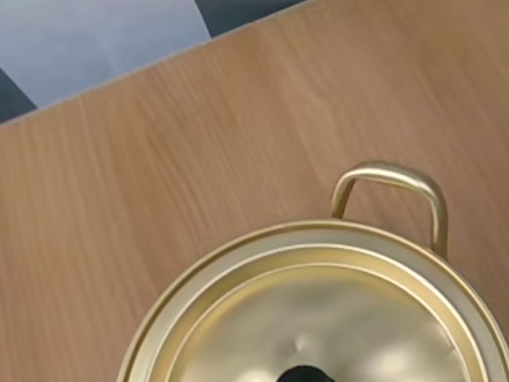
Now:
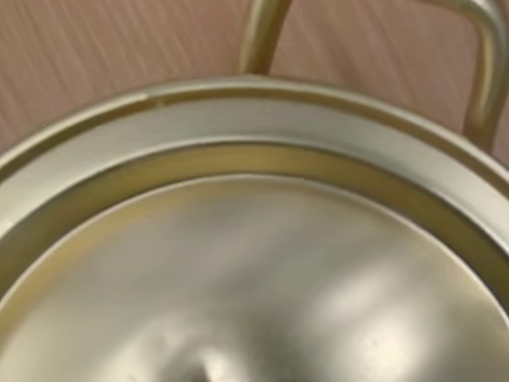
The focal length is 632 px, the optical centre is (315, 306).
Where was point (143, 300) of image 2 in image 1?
[269, 321]
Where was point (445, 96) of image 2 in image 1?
[448, 248]
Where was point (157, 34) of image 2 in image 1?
[287, 213]
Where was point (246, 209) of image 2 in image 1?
[323, 281]
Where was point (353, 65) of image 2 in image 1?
[395, 231]
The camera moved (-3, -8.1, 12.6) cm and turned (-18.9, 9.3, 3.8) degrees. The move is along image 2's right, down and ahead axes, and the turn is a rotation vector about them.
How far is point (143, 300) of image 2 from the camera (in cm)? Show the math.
In image 1: (269, 321)
Lens distortion: small
Without the rotation = (269, 321) rotated by (18.9, -9.3, -3.8) degrees = (152, 110)
Disparity in y = 110 − 300 = -190 px
Pixels from centre = 110 − 306 = -196 px
Depth = (focal length × move down − pixels from centre × move ahead) ÷ disparity = (632 × (-8.1) − (-196) × 12.6) ÷ (-190) = (-5119.2 − (-2469.6)) ÷ (-190) = -2649.6 ÷ (-190) = 13.9 cm
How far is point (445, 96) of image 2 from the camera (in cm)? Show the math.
In image 1: (448, 248)
Lens distortion: small
Without the rotation = (448, 248) rotated by (18.9, -9.3, -3.8) degrees = (338, 20)
Disparity in x = 338 − 445 = -107 px
Pixels from centre = 338 − 315 = 23 px
Depth = (focal length × move right − pixels from centre × move ahead) ÷ disparity = (632 × (-3) − 23 × 12.6) ÷ (-107) = (-1896 − 289.8) ÷ (-107) = -2185.8 ÷ (-107) = 20.4 cm
